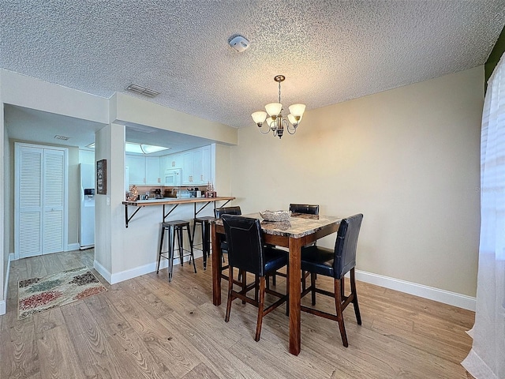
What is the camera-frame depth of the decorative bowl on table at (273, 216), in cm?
225.8
